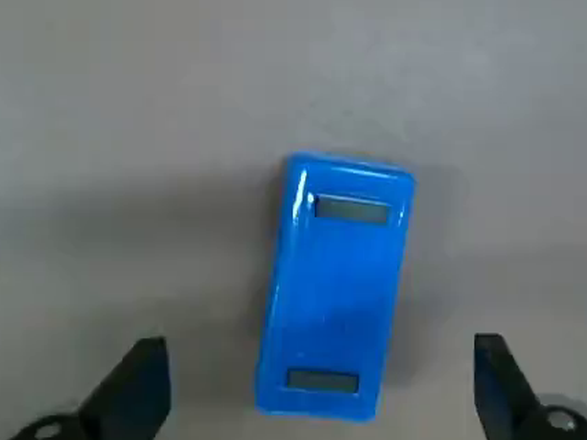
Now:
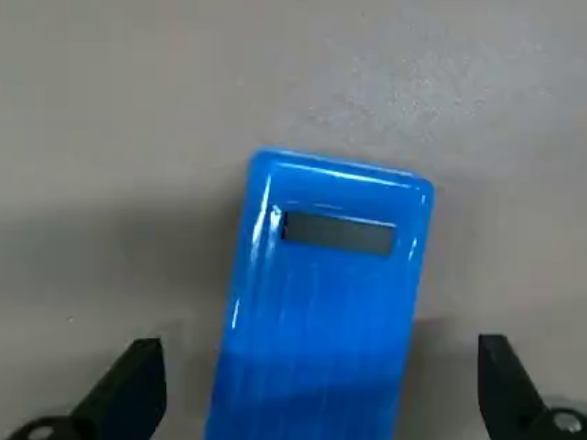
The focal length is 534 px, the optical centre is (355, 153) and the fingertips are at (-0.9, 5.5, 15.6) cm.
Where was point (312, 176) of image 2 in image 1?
[333, 173]
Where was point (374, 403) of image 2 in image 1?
[370, 347]
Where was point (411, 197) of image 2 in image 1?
[400, 186]
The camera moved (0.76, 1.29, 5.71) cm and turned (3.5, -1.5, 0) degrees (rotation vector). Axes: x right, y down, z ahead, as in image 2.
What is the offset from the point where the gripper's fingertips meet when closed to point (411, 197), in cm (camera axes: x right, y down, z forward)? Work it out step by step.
In image 1: (400, 186)
Lens distortion: small
Corrected for the turn = (400, 186) rotated by (-3.5, 1.5, 0) degrees = (414, 219)
Disparity in y = 219 - 197 = 22 px
Pixels from centre = 219 - 153 = 66 px
Depth = (focal length × move down - pixels from centre × move ahead) / disparity = (534 × 1.29 - 66 × 5.71) / 22 = (688.86 - 376.86) / 22 = 312 / 22 = 14.2 cm
Right of the camera = (x - centre x) × depth / focal length = (411 - 355) × 14.2 / 534 = 1.5 cm
Down from the camera = (y - centre y) × depth / focal length = (197 - 153) × 14.2 / 534 = 1.2 cm
From the fingertips = (right, down, depth) - fingertips = (1.5, 1.2, 14.2) - (-0.9, 5.5, 15.6) = (2.4, -4.3, -1.4) cm
Between the fingers? no
